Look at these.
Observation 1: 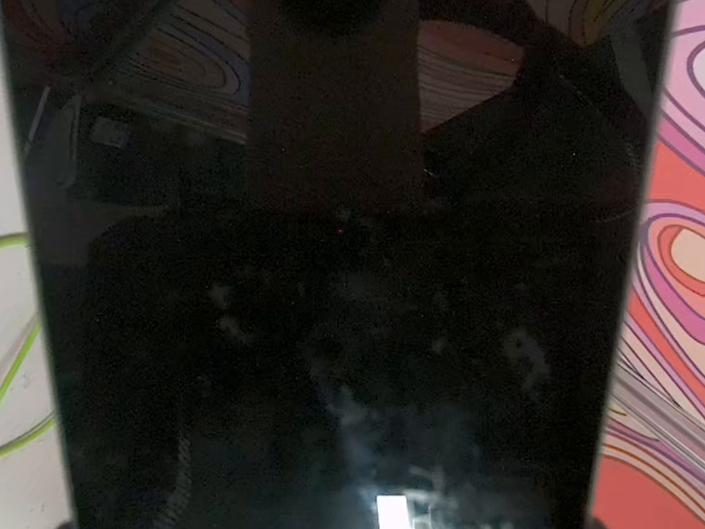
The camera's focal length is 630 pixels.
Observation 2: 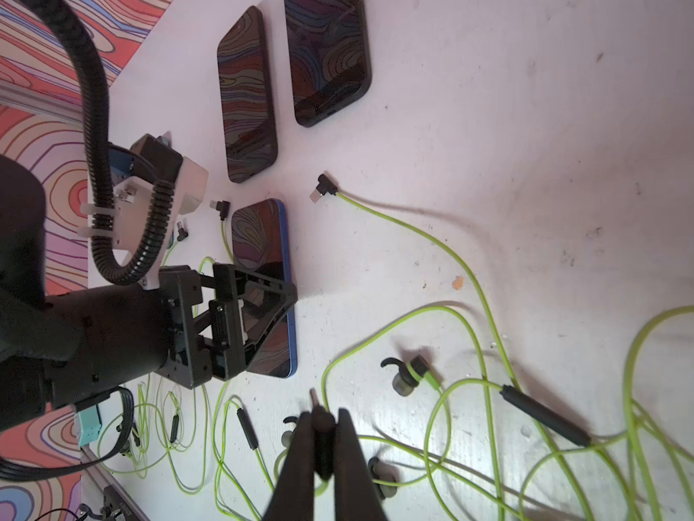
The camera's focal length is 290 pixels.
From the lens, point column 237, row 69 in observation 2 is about 295mm away.
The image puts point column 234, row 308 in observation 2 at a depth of 185mm.
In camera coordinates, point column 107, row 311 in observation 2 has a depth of 159mm.
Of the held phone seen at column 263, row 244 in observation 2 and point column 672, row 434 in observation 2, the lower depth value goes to point column 672, row 434 in observation 2.
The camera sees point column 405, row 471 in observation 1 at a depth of 85mm.
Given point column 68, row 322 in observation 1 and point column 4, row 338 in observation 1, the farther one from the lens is point column 4, row 338 in observation 1.
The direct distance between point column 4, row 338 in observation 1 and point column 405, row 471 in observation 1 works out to 185mm.
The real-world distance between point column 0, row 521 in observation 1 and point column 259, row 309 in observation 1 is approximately 276mm.
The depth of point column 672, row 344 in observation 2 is 132mm.
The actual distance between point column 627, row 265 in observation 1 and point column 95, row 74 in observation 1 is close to 63mm.
